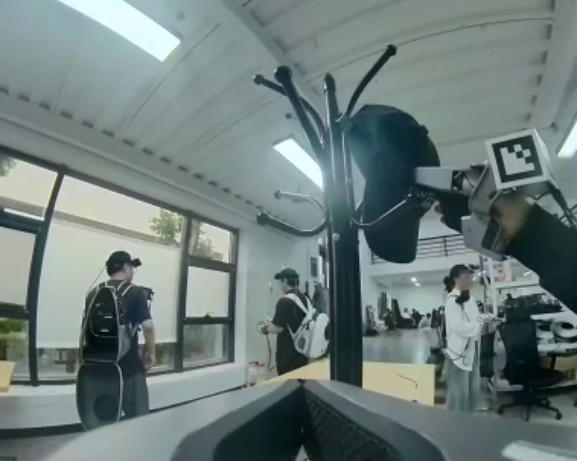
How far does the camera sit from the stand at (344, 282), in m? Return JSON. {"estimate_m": 0.342}
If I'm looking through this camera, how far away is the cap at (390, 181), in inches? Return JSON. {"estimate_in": 13.1}
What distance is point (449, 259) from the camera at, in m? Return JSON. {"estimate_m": 3.991}
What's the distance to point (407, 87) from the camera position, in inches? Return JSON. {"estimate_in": 64.2}
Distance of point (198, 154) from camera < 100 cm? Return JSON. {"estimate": false}
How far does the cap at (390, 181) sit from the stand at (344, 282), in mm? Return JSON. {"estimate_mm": 170}
